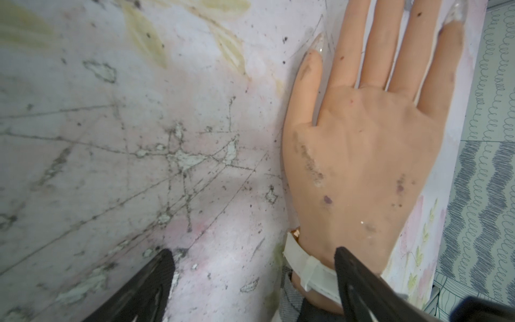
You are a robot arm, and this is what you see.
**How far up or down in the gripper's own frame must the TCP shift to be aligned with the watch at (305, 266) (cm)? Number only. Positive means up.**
-2.4

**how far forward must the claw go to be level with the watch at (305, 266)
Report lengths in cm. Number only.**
1.2

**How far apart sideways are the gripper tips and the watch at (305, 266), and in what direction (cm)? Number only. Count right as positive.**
3.3

